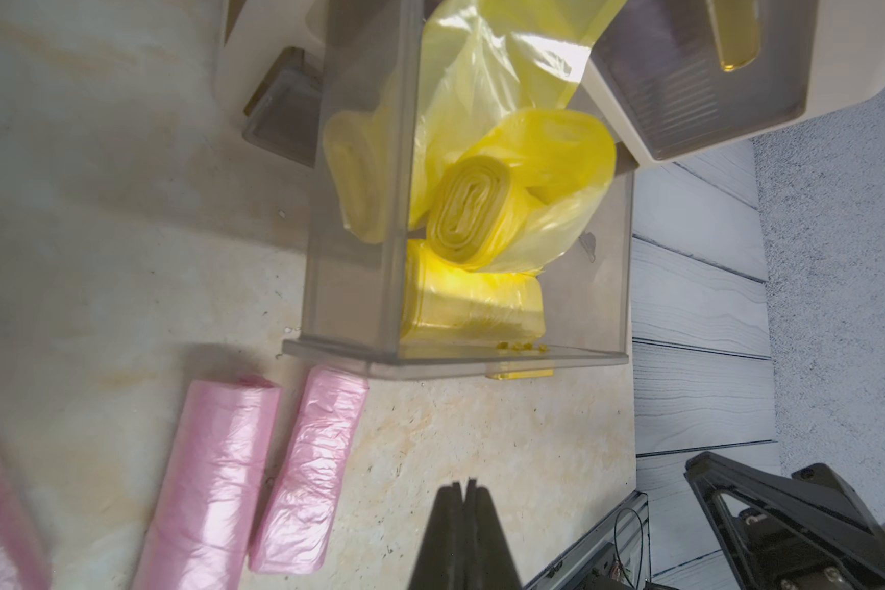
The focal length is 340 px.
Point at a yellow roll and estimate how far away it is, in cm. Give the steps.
Pixel: (520, 193)
Opposite edges: (462, 155), (584, 226)
Size in pixels = sqrt((584 - 462)**2 + (226 - 155)**2) = 141 px
True size ~ 5.5 cm
Distance = focal length * true size / size in pixels = 340 * 5.5 / 141 = 13.3 cm
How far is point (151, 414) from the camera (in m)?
0.155
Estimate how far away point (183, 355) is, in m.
0.164
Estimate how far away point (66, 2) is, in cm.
14.3
